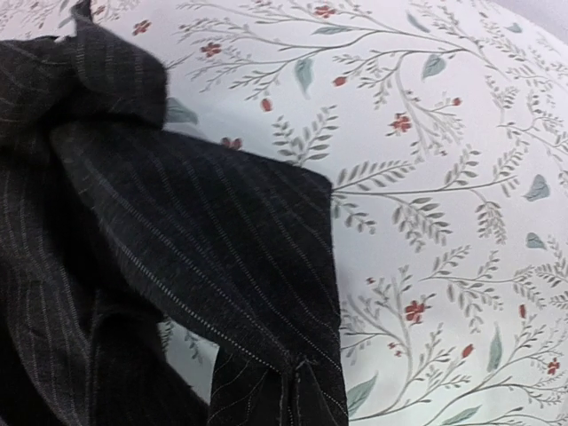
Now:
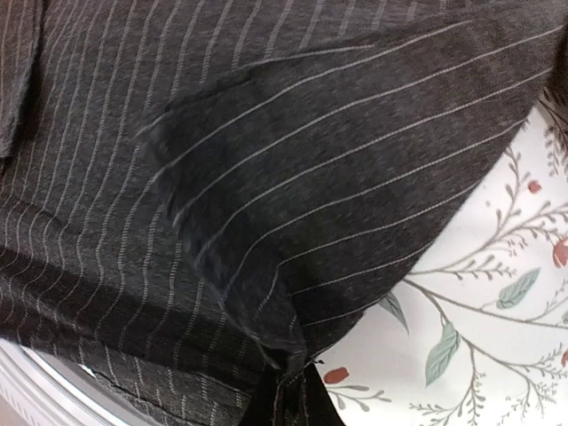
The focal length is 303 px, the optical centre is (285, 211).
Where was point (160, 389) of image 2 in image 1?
out of view
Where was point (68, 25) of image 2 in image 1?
out of view
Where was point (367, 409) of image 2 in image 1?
out of view
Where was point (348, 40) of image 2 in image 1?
out of view
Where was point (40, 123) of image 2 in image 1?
out of view
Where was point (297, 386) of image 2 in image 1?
on the gripper
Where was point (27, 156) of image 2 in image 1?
out of view
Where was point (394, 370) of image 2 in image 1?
out of view
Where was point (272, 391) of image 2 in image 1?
on the gripper
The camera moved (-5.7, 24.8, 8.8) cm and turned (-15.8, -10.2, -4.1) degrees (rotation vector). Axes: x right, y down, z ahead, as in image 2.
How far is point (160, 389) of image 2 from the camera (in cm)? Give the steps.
Same point in image 1: out of view, so can't triangulate
Depth by eye ≈ 10.8 cm
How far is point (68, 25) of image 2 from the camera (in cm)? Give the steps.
Same point in image 1: out of view, so can't triangulate
Depth by eye ≈ 11.5 cm
